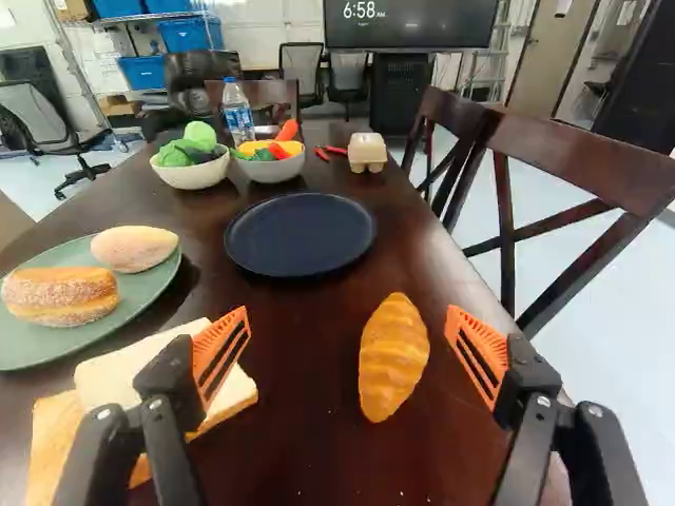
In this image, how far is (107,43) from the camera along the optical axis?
2338 millimetres

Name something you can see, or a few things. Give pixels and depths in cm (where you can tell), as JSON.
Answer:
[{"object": "green plate", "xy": [33, 353]}, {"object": "bread slices", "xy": [116, 376], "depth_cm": 20.8}, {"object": "round dark plate", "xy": [299, 234], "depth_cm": 43.6}]

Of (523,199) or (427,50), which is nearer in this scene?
(523,199)

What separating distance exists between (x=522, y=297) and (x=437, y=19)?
273.1 cm

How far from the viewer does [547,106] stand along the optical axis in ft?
13.449

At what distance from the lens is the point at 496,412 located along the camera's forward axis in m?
0.122

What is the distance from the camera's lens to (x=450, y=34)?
7.838 feet

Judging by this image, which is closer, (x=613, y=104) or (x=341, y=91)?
(x=613, y=104)

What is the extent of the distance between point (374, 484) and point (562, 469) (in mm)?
152

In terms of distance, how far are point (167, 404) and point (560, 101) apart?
5.924m

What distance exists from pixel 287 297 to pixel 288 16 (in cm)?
362.6

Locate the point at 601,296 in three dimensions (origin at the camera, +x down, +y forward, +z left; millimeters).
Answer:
(166, 1255, -1305)

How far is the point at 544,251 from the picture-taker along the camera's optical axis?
5.084ft

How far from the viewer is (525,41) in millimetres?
3506

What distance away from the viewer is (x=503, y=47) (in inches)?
134.77

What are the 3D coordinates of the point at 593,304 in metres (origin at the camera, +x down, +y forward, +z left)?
(0.198, 1.222, -1.224)

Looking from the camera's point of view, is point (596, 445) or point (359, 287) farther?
point (359, 287)

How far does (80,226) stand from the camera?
1.543ft
